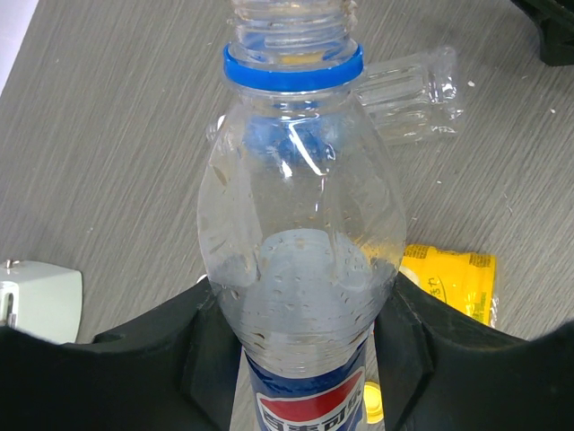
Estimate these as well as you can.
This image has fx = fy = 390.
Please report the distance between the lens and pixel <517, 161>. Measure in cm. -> 28.0 cm
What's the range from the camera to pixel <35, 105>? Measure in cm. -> 49.6 cm
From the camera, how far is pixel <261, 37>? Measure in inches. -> 2.9 in
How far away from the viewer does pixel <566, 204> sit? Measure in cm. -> 26.6 cm
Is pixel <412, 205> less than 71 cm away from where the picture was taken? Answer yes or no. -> Yes
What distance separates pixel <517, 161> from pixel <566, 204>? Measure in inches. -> 1.8 in
